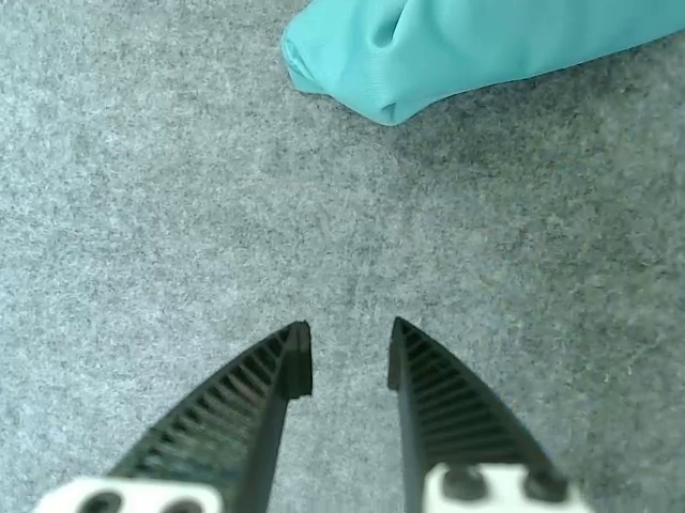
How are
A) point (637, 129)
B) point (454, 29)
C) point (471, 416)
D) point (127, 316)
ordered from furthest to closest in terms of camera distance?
point (127, 316)
point (637, 129)
point (454, 29)
point (471, 416)

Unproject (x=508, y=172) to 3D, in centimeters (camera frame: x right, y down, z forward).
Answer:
(8.7, -4.5, 25.2)

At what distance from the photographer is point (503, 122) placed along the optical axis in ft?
0.820

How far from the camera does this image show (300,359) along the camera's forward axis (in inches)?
4.81

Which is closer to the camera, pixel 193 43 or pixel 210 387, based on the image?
pixel 210 387

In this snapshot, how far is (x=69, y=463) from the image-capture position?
0.282m

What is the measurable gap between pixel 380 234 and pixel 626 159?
0.131m

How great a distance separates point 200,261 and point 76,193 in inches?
3.07

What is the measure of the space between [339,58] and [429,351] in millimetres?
153

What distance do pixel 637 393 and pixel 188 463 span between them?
256 millimetres

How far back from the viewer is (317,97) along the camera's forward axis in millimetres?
255

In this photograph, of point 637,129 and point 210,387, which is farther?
point 637,129

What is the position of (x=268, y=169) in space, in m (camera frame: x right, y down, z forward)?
(-0.039, -0.048, 0.260)

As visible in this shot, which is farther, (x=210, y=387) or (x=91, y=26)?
(x=91, y=26)

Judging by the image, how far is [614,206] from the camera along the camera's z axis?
0.250 m

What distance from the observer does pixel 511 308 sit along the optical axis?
257 millimetres

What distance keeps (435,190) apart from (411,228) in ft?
0.076

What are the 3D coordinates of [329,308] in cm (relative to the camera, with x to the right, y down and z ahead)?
(-0.6, 2.8, 26.4)

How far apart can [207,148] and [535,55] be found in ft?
0.552

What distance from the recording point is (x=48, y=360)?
277 millimetres

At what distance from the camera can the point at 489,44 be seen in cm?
21.1

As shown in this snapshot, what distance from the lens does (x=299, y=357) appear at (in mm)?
122

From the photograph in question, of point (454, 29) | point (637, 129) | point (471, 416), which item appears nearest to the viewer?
point (471, 416)
